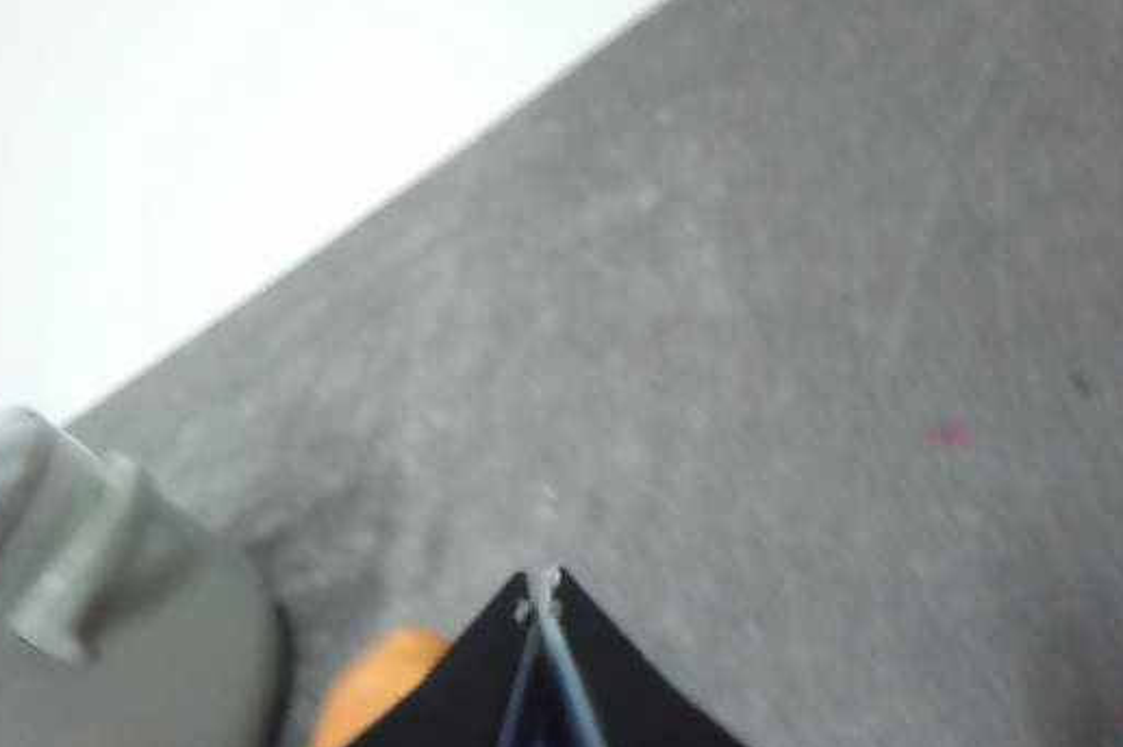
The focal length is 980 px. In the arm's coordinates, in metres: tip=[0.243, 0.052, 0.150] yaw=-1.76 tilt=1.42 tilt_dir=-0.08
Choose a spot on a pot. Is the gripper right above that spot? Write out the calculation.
Pot: pixel (70, 650)
Where the gripper would land: below the picture
Error right in the picture ~ -0.204 m
Error up in the picture ~ 0.127 m
Picture right, in the arm's axes = (cos(yaw), sin(yaw)) = (cos(-1.76), sin(-1.76)) = (-0.188, -0.982)
Picture up, in the arm's axes = (-sin(yaw), cos(yaw)) = (0.982, -0.188)
Move = error right * picture right + error up * picture up = -0.204 * (-0.188, -0.982) + 0.127 * (0.982, -0.188) = (0.163, 0.176) m
Target = tip + move = (0.243, 0.052) + (0.163, 0.176) = (0.406, 0.228) m
Distance to move = sqrt(0.163**2 + 0.176**2) = 0.240 m
Lined up (within 0.02 m)? 0.240 >= 0.02, so no
